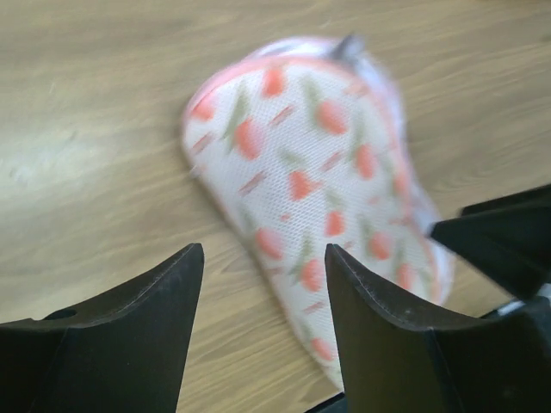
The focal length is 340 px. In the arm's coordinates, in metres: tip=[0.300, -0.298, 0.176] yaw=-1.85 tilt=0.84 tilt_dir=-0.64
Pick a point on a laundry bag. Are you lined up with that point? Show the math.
Laundry bag: pixel (294, 133)
Spot straight below the gripper: (205, 214)
Offset right in the picture ≈ 0.060 m
Offset up in the picture ≈ 0.066 m
Picture right, in the arm's axes = (cos(yaw), sin(yaw)) = (cos(-1.85), sin(-1.85)) = (-0.276, -0.961)
Picture up, in the arm's axes = (-sin(yaw), cos(yaw)) = (0.961, -0.276)
Move = offset right × picture right + offset up × picture up = 0.060 × (-0.276, -0.961) + 0.066 × (0.961, -0.276) = (0.047, -0.076) m
Goal = tip + move = (0.300, -0.298) + (0.047, -0.076) = (0.347, -0.374) m
Distance to move = √(0.047² + (-0.076)²) = 0.089 m
Lined up (within 0.02 m)? 0.089 ≥ 0.02, so no
